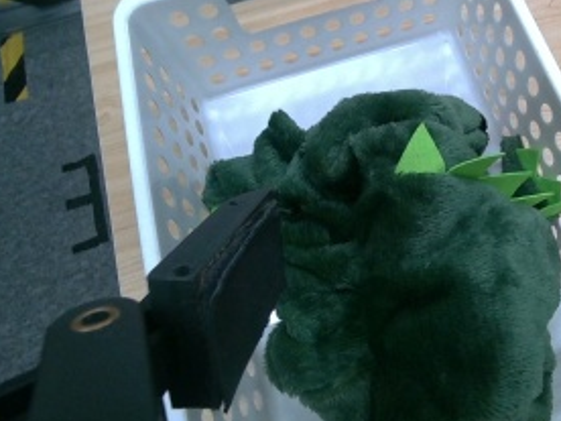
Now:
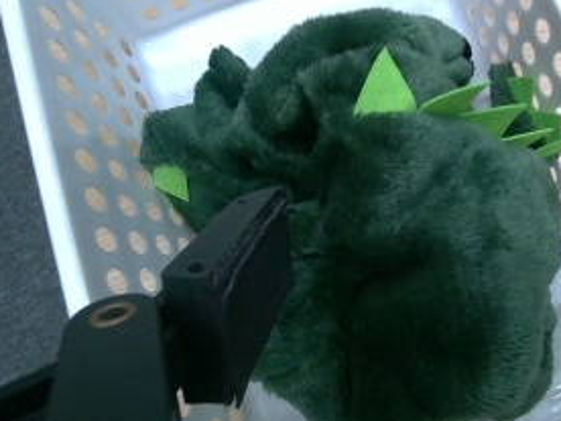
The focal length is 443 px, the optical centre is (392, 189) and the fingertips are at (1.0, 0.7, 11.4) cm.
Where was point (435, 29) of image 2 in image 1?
[458, 106]
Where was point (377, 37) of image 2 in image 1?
[414, 113]
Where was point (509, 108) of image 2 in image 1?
[518, 174]
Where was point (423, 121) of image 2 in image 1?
[451, 181]
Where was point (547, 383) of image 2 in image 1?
[546, 419]
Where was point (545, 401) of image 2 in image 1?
out of view
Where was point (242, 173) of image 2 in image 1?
[290, 216]
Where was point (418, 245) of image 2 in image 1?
[443, 278]
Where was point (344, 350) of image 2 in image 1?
[370, 372]
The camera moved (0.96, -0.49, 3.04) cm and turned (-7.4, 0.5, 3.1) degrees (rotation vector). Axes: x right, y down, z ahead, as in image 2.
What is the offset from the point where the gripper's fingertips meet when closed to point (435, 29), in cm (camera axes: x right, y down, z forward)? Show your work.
In image 1: (458, 106)
Lens distortion: small
With the camera's turn undone = (458, 106) rotated by (7.4, -0.5, -3.1) degrees = (450, 42)
Parallax in x = 450 - 435 = 15 px
Pixels from centre = 450 - 392 = 58 px
Depth = (focal length * move right - pixels from centre * move ahead) / parallax = (443 * 0.96 - 58 * 3.04) / 15 = (425.28 - 176.32) / 15 = 248.96 / 15 = 16.6 cm
Right of the camera = (x - centre x) * depth / focal length = (435 - 392) * 16.6 / 443 = 1.6 cm
Down from the camera = (y - centre y) * depth / focal length = (29 - 189) * 16.6 / 443 = -6.0 cm
Offset = (right, down, depth) - fingertips = (1.6, -6.0, 16.6) - (1.0, 0.7, 11.4) = (0.6, -6.7, 5.2) cm
Is that point where the fingertips would close? no
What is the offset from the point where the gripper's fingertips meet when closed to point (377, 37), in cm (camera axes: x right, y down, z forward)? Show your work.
In image 1: (414, 113)
Lens distortion: small
With the camera's turn undone = (414, 113) rotated by (7.4, -0.5, -3.1) degrees = (405, 51)
Parallax in x = 405 - 377 = 28 px
Pixels from centre = 405 - 392 = 13 px
Depth = (focal length * move right - pixels from centre * move ahead) / parallax = (443 * 0.96 - 13 * 3.04) / 28 = (425.28 - 39.52) / 28 = 385.76 / 28 = 13.8 cm
Right of the camera = (x - centre x) * depth / focal length = (377 - 392) * 13.8 / 443 = -0.5 cm
Down from the camera = (y - centre y) * depth / focal length = (37 - 189) * 13.8 / 443 = -4.7 cm
Offset = (right, down, depth) - fingertips = (-0.5, -4.7, 13.8) - (1.0, 0.7, 11.4) = (-1.5, -5.4, 2.4) cm
Is that point where the fingertips would close? no
